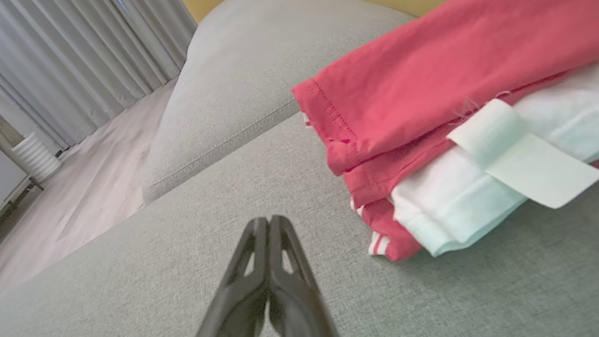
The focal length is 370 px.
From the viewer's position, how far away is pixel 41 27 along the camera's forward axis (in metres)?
3.15

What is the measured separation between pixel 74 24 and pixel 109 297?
12.292ft

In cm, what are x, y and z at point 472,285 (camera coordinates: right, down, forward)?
(7.4, 5.0, 15.9)

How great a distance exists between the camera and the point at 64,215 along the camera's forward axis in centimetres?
188.4

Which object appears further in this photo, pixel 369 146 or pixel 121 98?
pixel 121 98

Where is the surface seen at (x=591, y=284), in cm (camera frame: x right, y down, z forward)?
(10.9, 4.3, 14.0)

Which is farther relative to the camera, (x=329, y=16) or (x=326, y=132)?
(x=329, y=16)

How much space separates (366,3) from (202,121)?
38.7 centimetres

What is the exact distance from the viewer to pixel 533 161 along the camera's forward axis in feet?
0.51

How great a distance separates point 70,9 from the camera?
123.60 inches

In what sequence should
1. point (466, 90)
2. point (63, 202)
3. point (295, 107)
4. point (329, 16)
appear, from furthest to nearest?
point (63, 202) → point (329, 16) → point (295, 107) → point (466, 90)

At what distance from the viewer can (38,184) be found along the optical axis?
268.1 centimetres

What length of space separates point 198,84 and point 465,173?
744 mm

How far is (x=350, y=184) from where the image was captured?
18.8cm

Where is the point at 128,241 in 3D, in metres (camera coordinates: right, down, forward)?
(-0.171, 0.073, 0.347)

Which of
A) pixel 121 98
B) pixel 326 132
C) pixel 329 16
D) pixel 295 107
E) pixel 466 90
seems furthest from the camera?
pixel 121 98

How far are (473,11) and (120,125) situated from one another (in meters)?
3.31

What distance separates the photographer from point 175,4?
129.73 inches

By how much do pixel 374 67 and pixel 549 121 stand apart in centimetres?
10.7

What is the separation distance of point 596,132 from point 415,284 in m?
0.10

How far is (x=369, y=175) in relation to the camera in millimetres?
189

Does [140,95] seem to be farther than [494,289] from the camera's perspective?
Yes

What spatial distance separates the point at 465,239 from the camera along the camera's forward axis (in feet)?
0.51
